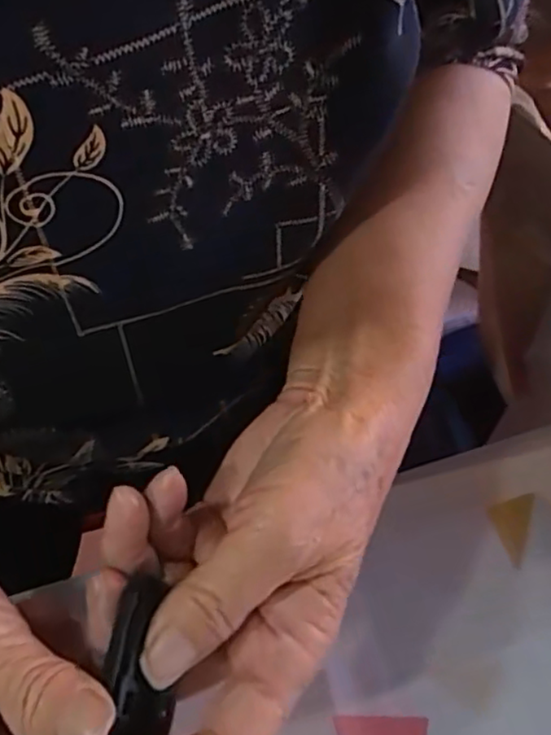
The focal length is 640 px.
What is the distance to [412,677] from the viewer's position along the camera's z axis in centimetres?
28.4

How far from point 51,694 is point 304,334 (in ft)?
0.524

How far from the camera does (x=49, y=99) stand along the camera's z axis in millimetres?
184

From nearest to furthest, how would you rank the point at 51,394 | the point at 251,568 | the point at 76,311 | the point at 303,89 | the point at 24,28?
the point at 24,28 → the point at 251,568 → the point at 303,89 → the point at 76,311 → the point at 51,394

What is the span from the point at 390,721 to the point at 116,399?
184 mm

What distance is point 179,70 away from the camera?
7.59 inches

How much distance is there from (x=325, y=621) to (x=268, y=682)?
2.5 cm

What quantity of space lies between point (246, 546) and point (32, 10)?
162 millimetres

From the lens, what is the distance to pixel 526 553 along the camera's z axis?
0.309 metres

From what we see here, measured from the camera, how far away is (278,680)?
0.198 meters

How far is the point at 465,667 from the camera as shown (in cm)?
29.0

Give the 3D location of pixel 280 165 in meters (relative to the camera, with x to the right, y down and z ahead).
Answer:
(0.002, -0.076, 0.238)

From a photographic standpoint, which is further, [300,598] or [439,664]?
[439,664]

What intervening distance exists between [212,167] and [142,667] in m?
0.166

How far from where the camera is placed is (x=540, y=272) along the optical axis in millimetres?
417

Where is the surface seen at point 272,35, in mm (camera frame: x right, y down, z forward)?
(-1, -105, 197)

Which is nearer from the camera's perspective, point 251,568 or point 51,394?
point 251,568

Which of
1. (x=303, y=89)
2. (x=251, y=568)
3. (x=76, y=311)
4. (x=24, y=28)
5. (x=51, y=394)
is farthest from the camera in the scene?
(x=51, y=394)

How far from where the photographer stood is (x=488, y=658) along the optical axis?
0.292 m

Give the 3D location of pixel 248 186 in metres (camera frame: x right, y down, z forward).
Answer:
(-0.010, -0.069, 0.239)

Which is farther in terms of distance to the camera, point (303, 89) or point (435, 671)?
point (435, 671)

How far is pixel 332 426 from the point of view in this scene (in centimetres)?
21.9
